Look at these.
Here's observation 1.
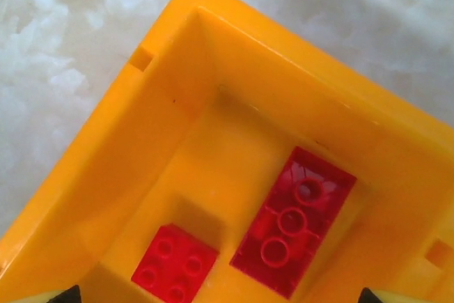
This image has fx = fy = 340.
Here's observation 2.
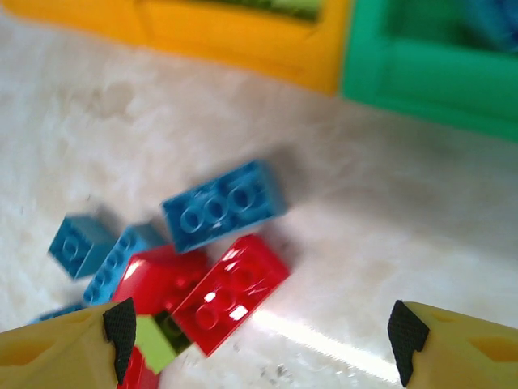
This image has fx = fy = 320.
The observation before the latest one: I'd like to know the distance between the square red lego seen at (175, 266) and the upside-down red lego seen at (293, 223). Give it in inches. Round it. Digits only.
2
